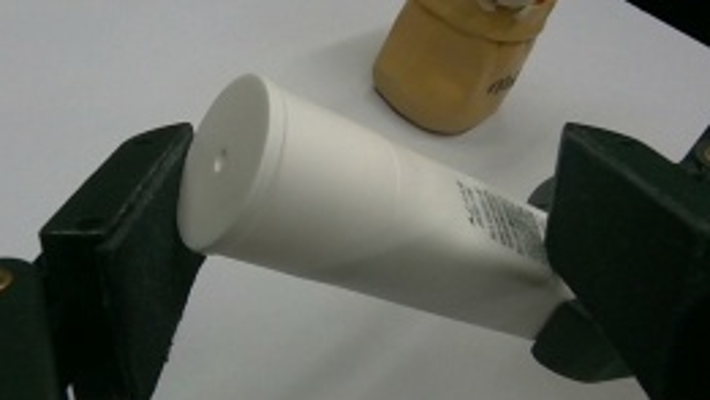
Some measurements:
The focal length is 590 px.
**Measured side to side, is the white cylinder larger than 0.9 cm?**
Yep

